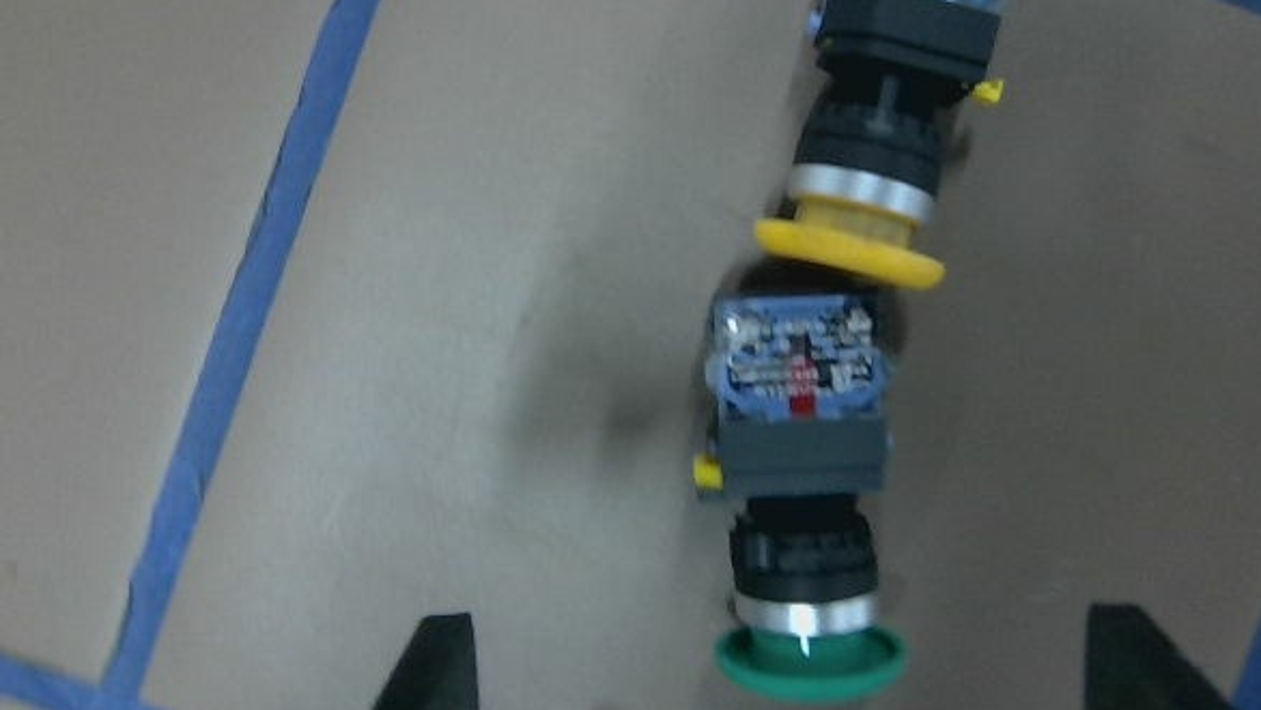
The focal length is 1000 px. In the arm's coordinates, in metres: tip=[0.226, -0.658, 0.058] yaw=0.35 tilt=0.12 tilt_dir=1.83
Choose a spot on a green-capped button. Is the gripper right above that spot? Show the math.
Green-capped button: pixel (801, 584)
Spot straight below the gripper: (758, 572)
Offset right in the picture: about 0.008 m
Offset up in the picture: about -0.002 m
Picture right, in the arm's axes = (cos(yaw), sin(yaw)) = (cos(0.35), sin(0.35)) = (0.939, 0.343)
Picture up, in the arm's axes = (-sin(yaw), cos(yaw)) = (-0.343, 0.939)
Move = offset right * picture right + offset up * picture up = 0.008 * (0.939, 0.343) + (-0.002) * (-0.343, 0.939) = (0.008, 0.001) m
Target = tip + move = (0.226, -0.658) + (0.008, 0.001) = (0.234, -0.657) m
Length of the move = sqrt(0.008^2 + 0.001^2) = 0.008 m
Lined up (within 0.02 m)? 0.008 < 0.02, so yes
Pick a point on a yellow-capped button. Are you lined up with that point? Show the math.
Yellow-capped button: pixel (883, 121)
Spot straight below the gripper: (758, 572)
Offset right in the picture: about 0.025 m
Offset up in the picture: about 0.087 m
Picture right, in the arm's axes = (cos(yaw), sin(yaw)) = (cos(0.35), sin(0.35)) = (0.939, 0.343)
Picture up, in the arm's axes = (-sin(yaw), cos(yaw)) = (-0.343, 0.939)
Move = offset right * picture right + offset up * picture up = 0.025 * (0.939, 0.343) + 0.087 * (-0.343, 0.939) = (-0.006, 0.090) m
Target = tip + move = (0.226, -0.658) + (-0.006, 0.090) = (0.220, -0.568) m
Length of the move = sqrt((-0.006)^2 + 0.090^2) = 0.090 m
Lined up (within 0.02 m)? 0.090 >= 0.02, so no
